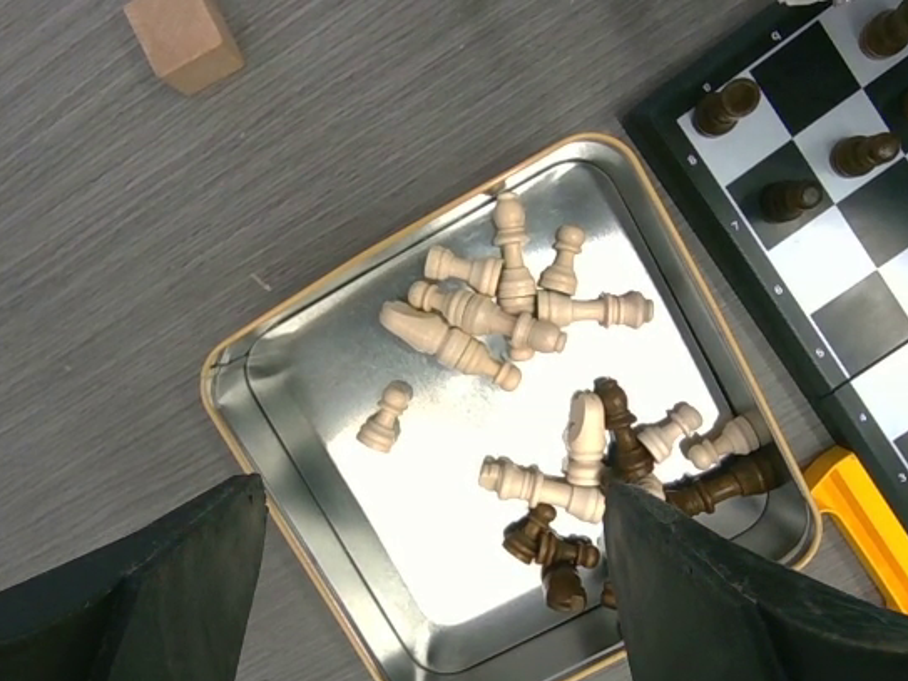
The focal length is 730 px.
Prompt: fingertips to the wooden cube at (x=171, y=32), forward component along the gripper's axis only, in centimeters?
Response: ~20.9 cm

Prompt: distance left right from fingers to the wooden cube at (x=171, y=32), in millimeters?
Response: 103 mm left

